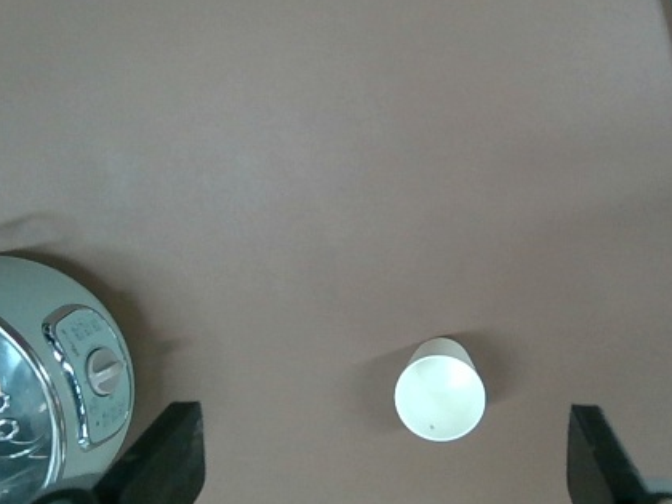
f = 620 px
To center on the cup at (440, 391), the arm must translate right.
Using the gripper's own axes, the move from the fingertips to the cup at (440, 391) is 0.9 inches to the right, 5.1 inches down and 14.0 inches forward.
